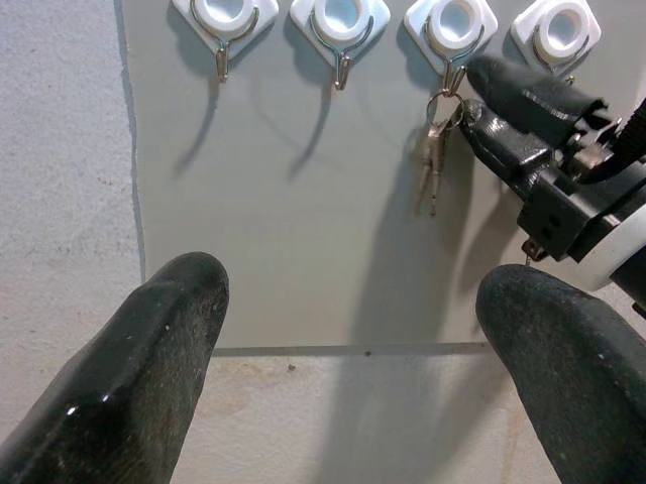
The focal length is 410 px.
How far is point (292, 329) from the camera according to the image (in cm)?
26.4

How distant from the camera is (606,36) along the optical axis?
235mm

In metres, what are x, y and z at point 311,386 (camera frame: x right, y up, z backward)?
(-0.014, -0.100, -0.279)

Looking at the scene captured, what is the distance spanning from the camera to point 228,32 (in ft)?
0.67

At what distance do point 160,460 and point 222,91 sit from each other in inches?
7.70

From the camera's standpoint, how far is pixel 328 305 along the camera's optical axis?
0.859 feet

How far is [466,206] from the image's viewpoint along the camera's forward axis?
252 millimetres

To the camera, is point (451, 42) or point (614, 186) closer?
point (614, 186)

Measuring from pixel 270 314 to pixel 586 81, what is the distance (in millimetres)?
237

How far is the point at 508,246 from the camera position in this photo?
0.863 ft

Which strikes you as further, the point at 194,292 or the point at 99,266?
the point at 99,266

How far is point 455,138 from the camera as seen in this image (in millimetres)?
240

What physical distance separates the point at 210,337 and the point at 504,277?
0.07 m

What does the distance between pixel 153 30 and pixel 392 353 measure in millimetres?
239

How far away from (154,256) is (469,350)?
0.710 ft

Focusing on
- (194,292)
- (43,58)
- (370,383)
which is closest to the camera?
(194,292)

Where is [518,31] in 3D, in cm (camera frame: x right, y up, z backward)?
(10.4, 11.7, -22.6)

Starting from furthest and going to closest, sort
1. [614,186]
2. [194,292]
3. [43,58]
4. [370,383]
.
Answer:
[370,383]
[43,58]
[614,186]
[194,292]

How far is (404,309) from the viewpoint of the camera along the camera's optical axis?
10.57 inches

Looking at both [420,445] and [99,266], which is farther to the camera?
[420,445]

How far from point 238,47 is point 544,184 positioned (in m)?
0.16

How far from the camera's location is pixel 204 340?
3.38 inches

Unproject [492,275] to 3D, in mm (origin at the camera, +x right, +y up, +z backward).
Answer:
(38, -8, -96)
